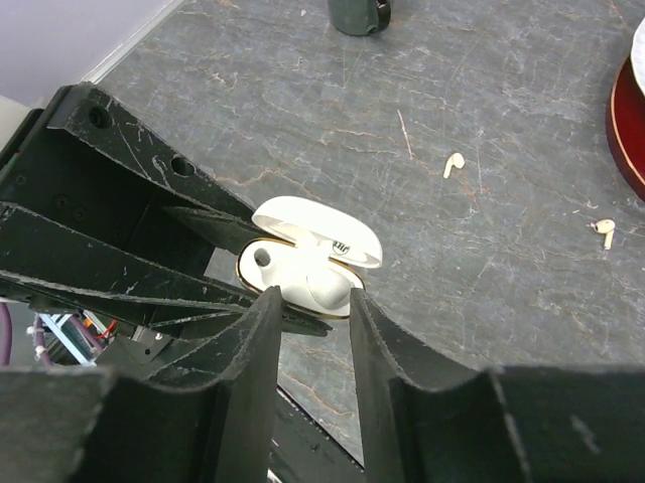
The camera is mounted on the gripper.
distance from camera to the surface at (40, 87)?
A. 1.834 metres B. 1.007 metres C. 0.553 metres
C

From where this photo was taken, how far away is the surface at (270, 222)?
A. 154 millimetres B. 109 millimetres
A

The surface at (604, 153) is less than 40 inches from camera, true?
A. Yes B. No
A

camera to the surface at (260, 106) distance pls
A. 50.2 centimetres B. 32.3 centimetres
A

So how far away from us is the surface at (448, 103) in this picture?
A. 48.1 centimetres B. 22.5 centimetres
A

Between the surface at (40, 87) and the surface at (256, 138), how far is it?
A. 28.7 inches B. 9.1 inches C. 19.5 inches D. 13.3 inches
D

